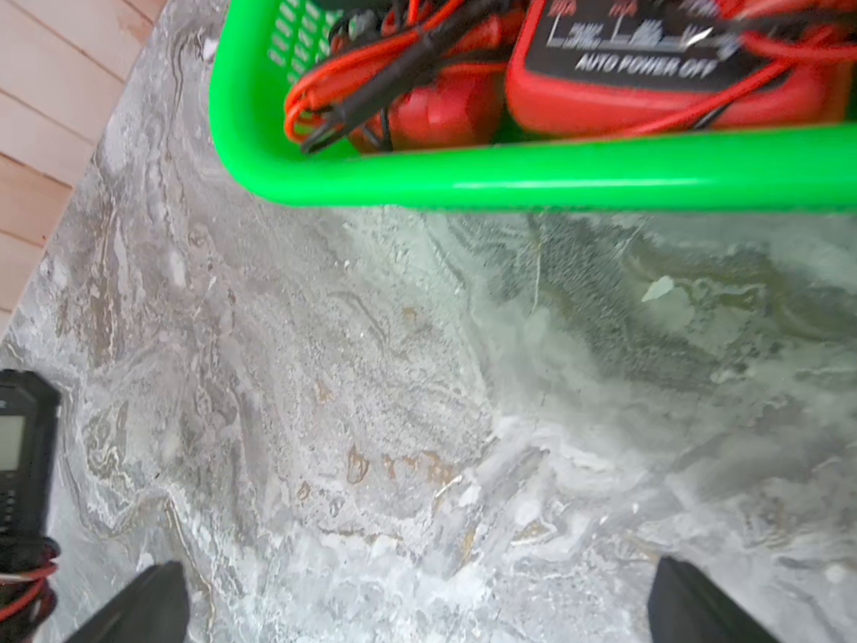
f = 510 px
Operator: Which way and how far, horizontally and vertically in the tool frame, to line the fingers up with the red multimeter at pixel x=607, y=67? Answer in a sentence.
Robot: It's 5.2 centimetres right and 7.8 centimetres up in the gripper's frame.
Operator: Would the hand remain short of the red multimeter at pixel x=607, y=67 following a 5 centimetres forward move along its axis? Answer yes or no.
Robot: yes
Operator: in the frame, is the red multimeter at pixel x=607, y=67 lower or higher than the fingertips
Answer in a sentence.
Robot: The red multimeter at pixel x=607, y=67 is higher in the frame.
